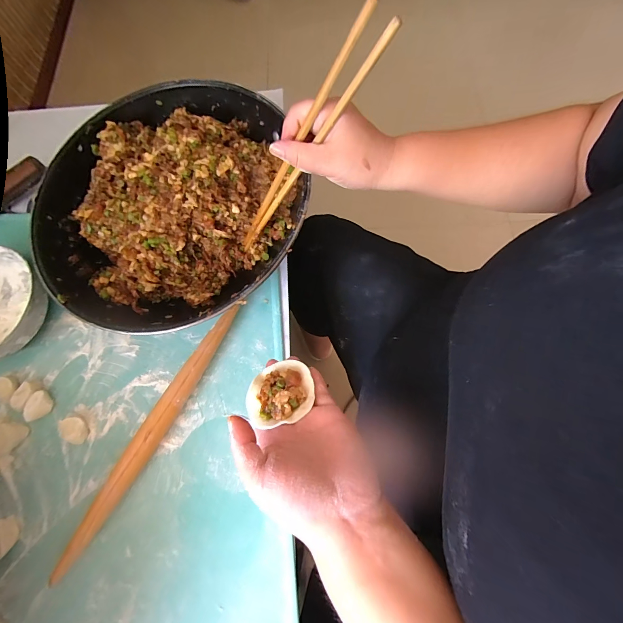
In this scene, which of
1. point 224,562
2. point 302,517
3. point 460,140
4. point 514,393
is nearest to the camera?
point 514,393

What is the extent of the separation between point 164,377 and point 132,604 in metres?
0.221

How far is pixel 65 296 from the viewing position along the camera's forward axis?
0.336m

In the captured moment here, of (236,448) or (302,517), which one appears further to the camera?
(236,448)

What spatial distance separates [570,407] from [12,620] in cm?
51.6

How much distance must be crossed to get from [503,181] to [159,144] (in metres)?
0.380

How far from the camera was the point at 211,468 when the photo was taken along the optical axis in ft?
1.163

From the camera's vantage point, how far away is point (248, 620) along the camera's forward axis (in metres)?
0.313

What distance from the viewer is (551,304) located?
174mm

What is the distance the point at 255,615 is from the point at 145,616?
0.107 metres

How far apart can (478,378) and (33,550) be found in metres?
0.466

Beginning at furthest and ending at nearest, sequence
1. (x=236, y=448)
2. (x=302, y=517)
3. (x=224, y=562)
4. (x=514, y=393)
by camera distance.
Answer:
(x=224, y=562) > (x=236, y=448) > (x=302, y=517) > (x=514, y=393)

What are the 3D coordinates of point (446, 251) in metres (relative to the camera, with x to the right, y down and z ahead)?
(0.217, -0.096, 0.523)

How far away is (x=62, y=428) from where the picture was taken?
0.365 m

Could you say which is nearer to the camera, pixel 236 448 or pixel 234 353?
pixel 236 448

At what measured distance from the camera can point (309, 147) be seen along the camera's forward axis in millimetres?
288

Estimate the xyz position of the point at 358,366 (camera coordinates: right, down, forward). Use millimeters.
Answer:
(65, 76, 451)

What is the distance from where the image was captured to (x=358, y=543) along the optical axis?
192 millimetres

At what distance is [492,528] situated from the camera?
15.8 centimetres

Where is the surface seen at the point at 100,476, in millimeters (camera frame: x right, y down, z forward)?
(-232, 182, 358)

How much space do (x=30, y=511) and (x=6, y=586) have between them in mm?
67

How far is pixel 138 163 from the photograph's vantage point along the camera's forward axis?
0.386 meters

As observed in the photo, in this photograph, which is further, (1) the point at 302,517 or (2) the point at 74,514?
(2) the point at 74,514
